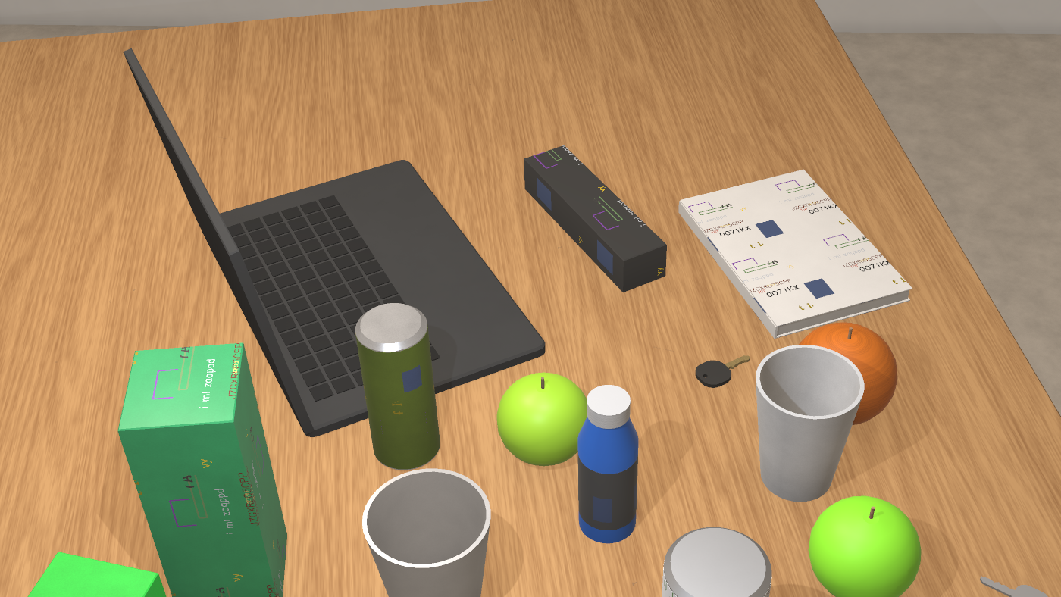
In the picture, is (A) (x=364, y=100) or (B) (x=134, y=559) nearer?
(B) (x=134, y=559)

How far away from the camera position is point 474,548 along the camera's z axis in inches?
34.30

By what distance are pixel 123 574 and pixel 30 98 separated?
2.634 ft

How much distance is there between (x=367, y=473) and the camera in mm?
1053

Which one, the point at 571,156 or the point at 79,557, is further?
the point at 571,156

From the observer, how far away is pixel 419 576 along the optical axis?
0.869 m

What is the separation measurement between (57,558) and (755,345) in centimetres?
58.6

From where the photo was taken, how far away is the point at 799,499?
101.6cm

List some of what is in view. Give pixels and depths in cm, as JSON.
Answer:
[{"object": "key", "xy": [717, 371], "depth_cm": 112.3}, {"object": "cup", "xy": [429, 534], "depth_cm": 95.3}]

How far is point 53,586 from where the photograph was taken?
2.804ft

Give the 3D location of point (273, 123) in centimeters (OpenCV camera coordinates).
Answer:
(-27.5, -18.7, 143.9)

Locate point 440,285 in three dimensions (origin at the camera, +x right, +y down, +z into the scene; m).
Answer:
(-0.080, -0.011, 1.206)

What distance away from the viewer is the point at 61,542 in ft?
3.313

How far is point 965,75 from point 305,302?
2.362 m

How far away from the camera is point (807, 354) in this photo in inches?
39.50

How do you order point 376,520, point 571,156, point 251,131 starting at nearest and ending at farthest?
point 376,520 < point 571,156 < point 251,131

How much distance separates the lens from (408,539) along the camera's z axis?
949mm

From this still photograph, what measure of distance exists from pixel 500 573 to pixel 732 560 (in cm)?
21.2
